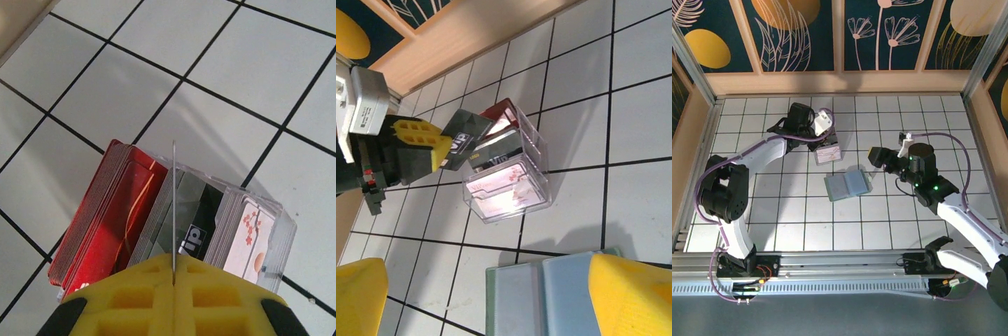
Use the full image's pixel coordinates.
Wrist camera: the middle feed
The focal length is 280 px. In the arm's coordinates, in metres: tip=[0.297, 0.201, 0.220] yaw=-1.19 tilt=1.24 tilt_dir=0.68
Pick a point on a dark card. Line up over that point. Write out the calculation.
Dark card: at (468, 132)
Where the gripper would land: (663, 334)
Error right in the picture ~ -0.096 m
Error up in the picture ~ 0.193 m
Picture right, in the arm's axes = (cos(yaw), sin(yaw)) = (cos(-1.19), sin(-1.19)) = (0.372, -0.928)
Picture up, in the arm's axes = (-sin(yaw), cos(yaw)) = (0.928, 0.372)
Move = error right * picture right + error up * picture up = -0.096 * (0.372, -0.928) + 0.193 * (0.928, 0.372) = (0.143, 0.161) m
New position = tip + move = (0.297, 0.201) + (0.143, 0.161) = (0.440, 0.362) m
Distance to move = sqrt(0.143**2 + 0.161**2) = 0.215 m
Already lined up (within 0.02 m)? 0.215 >= 0.02, so no
